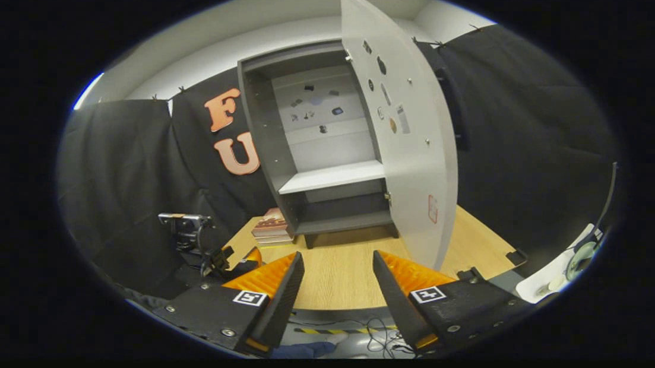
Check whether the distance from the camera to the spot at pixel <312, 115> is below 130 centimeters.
Yes.
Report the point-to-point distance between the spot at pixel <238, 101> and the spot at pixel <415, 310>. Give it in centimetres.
122.8 centimeters.
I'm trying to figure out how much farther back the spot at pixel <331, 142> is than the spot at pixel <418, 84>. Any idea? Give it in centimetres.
74.5 centimeters.
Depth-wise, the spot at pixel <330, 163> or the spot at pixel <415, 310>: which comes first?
The spot at pixel <415, 310>.
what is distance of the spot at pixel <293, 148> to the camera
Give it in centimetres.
91.6 centimeters.
